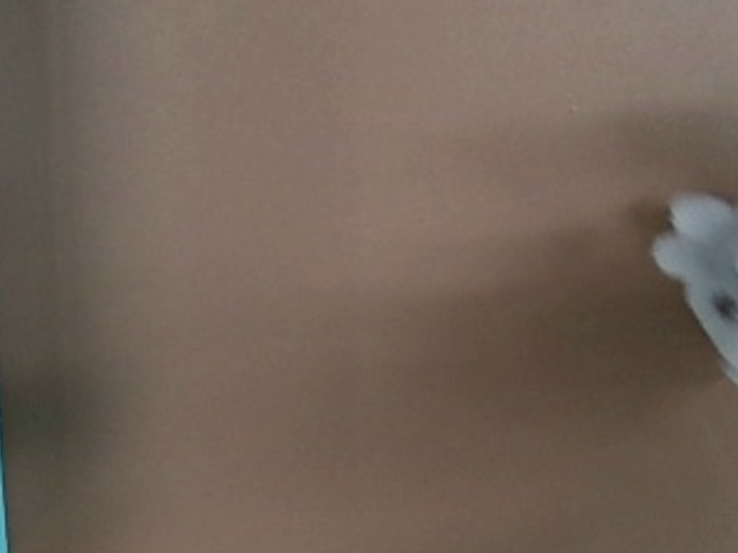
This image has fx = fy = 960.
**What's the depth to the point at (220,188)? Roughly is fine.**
0.45 m.

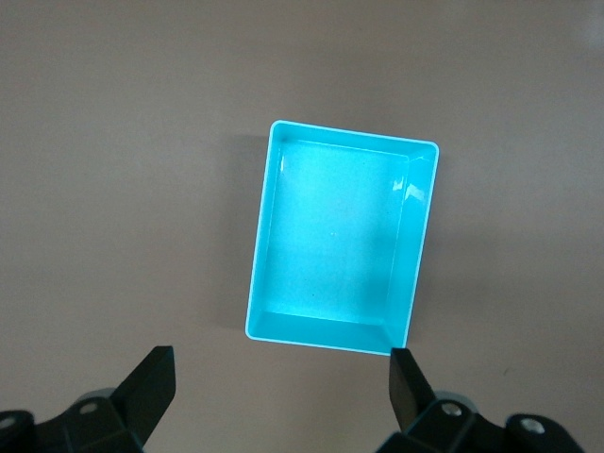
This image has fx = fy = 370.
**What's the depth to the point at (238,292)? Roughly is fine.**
0.64 m.

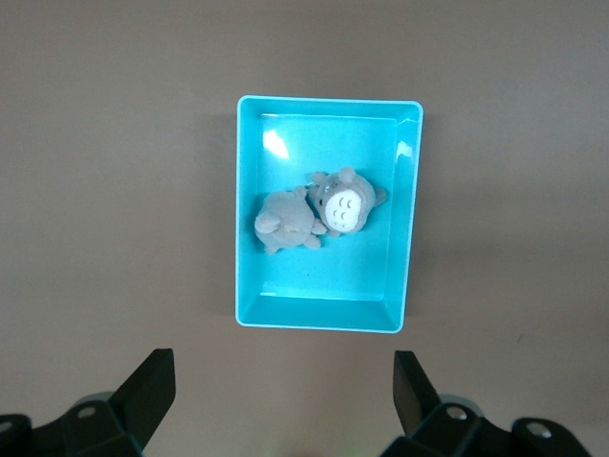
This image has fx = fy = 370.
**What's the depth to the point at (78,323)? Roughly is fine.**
0.66 m.

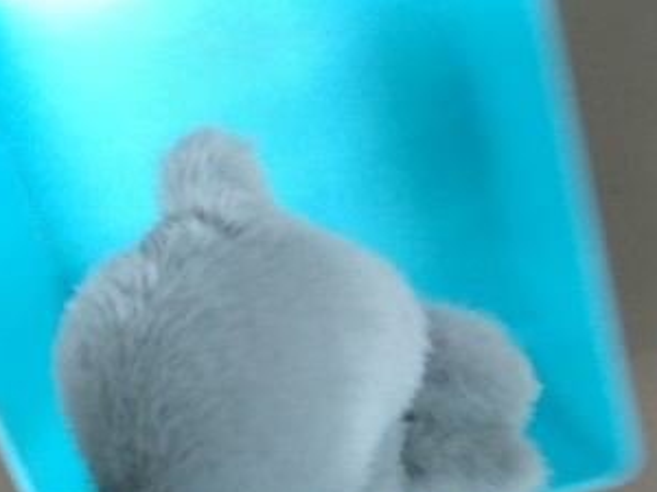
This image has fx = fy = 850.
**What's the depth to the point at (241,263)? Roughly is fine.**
0.15 m.

